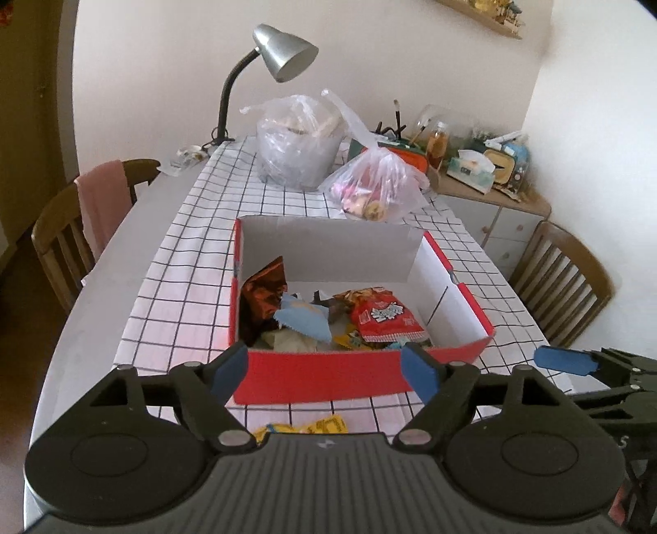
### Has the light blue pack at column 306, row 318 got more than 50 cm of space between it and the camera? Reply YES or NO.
NO

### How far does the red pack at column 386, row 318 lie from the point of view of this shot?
Roughly 37.2 cm

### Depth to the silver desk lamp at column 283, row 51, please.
Roughly 57.9 cm

